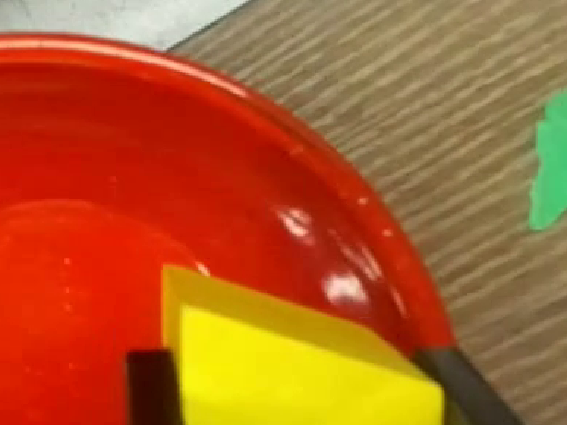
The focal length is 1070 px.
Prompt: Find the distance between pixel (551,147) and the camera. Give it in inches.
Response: 10.8 inches

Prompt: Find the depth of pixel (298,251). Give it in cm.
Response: 22.4 centimetres

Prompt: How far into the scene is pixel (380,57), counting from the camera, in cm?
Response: 26.7 centimetres

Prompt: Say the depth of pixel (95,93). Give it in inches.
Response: 8.1 inches

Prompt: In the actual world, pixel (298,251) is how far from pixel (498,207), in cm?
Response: 7.0 centimetres

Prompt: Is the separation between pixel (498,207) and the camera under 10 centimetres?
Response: nope

